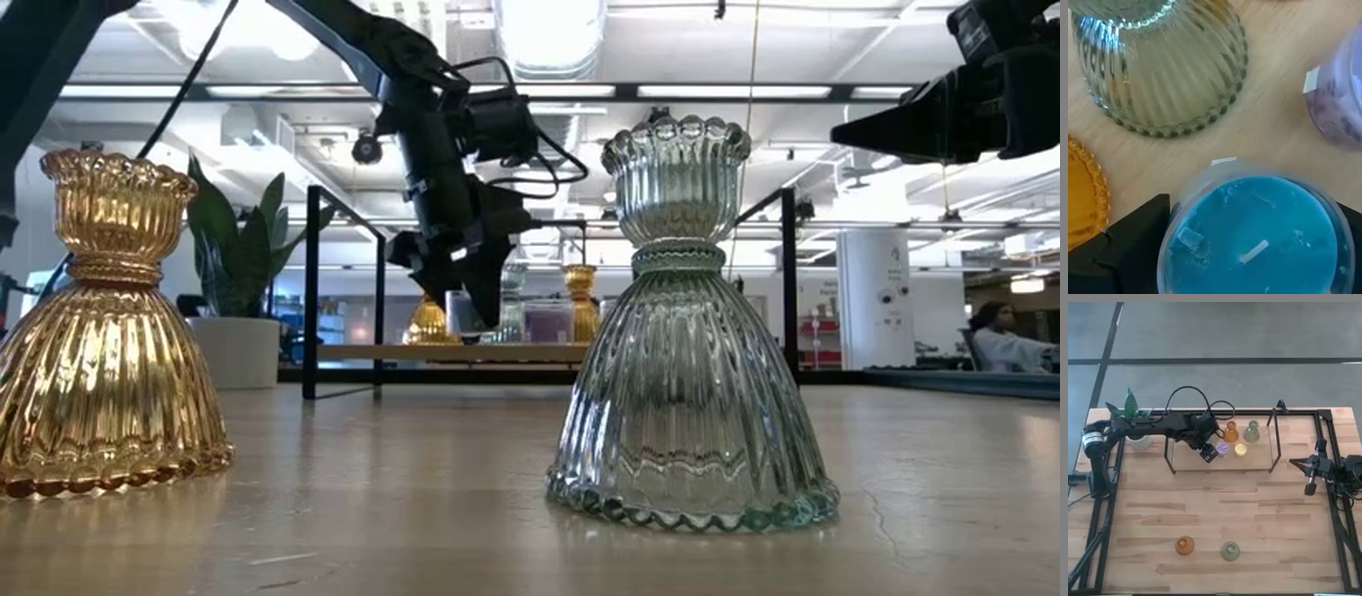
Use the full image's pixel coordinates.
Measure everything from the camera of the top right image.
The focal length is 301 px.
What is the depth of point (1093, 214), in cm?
12.8
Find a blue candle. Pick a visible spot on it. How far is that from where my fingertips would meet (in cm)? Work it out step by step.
Where the fingertips would meet: pixel (1242, 207), depth: about 11.0 cm
Blue candle: pixel (1251, 245), depth: about 8.4 cm
Forward = object depth - fingertip depth = 8.4 - 11.0 = -2.6 cm
Right of the fingertips: about 0.0 cm
Down from the fingertips: about 0.6 cm
Distance = sqrt(forward^2 + right^2 + down^2) = sqrt((-2.6)^2 + 0.0^2 + 0.6^2) = 2.7 cm
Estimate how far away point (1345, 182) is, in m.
0.139
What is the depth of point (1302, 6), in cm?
14.4
